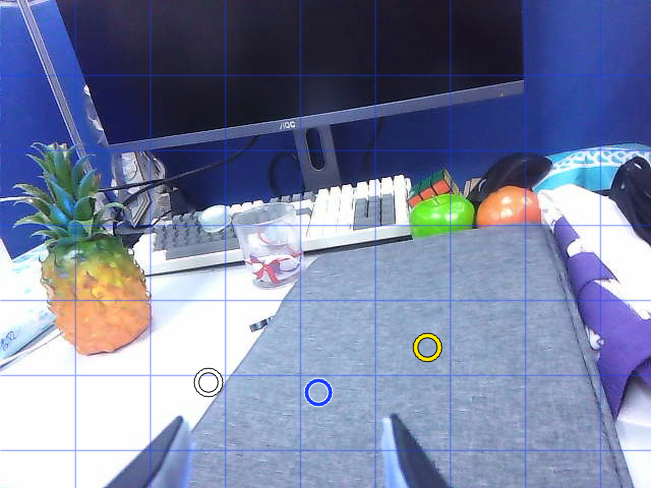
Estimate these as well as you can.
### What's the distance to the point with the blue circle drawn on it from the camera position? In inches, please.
13.9 inches

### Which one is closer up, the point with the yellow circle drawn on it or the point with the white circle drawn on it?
the point with the yellow circle drawn on it

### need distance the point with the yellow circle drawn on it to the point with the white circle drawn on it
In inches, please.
8.1 inches

